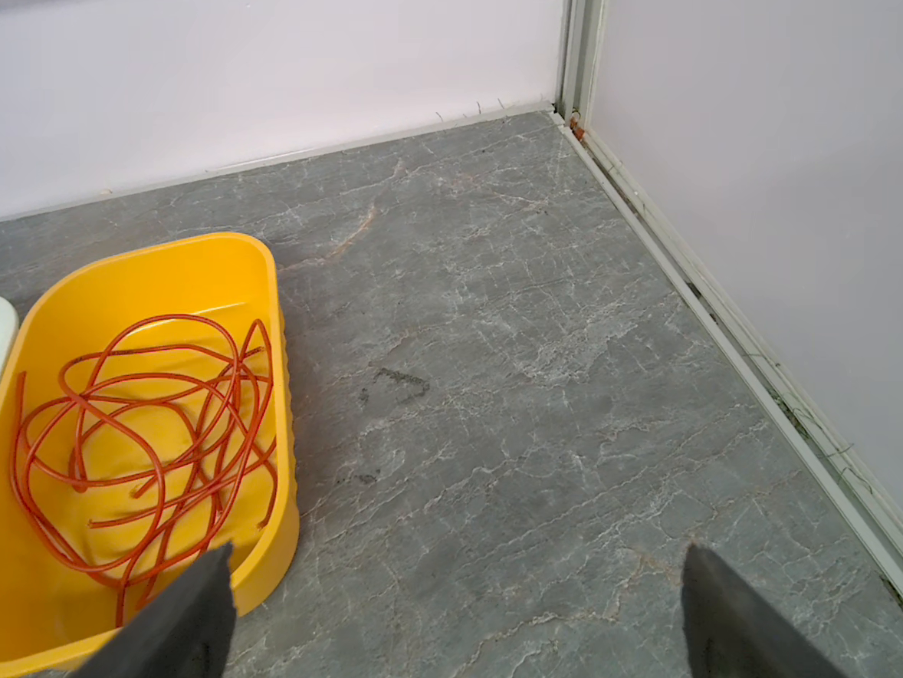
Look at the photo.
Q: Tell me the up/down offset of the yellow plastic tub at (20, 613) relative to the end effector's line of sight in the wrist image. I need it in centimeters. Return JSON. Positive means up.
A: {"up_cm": -17.0}
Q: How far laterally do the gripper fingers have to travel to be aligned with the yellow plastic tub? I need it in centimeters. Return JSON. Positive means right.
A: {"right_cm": -21.9}
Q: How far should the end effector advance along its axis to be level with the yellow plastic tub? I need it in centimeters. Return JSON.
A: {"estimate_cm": 10.4}
